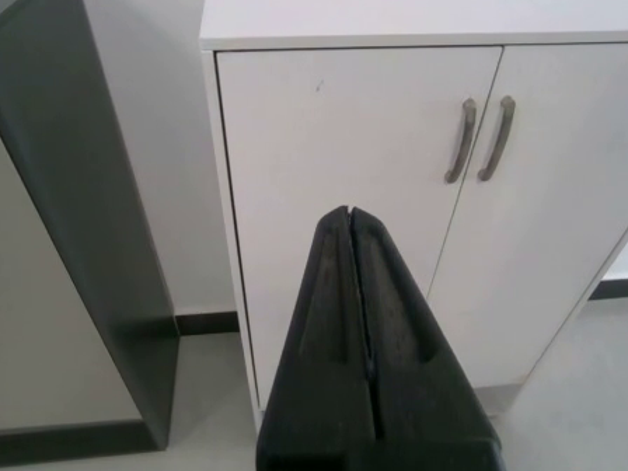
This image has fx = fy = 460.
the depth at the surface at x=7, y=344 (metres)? 0.53 meters
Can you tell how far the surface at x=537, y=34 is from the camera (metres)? 0.36 meters
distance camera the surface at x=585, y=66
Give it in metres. 0.39 meters
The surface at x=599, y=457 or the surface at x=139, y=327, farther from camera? the surface at x=599, y=457
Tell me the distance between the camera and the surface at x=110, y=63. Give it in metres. 0.57 meters
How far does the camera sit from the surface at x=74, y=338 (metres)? 0.54 meters
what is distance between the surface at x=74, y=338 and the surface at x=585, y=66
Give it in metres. 0.60 meters
